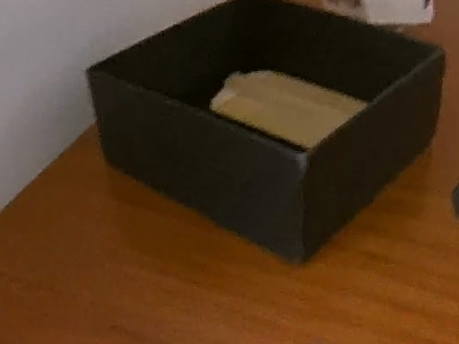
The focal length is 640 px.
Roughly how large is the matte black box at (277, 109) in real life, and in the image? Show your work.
Actual span ≈ 14.5 cm
Opposite edges: (143, 40), (399, 173)
Apparent span = √((399 − 143)² + (173 − 40)²) = 288 px
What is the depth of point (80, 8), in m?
0.34
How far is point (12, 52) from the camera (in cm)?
29.6
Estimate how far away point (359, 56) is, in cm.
31.6
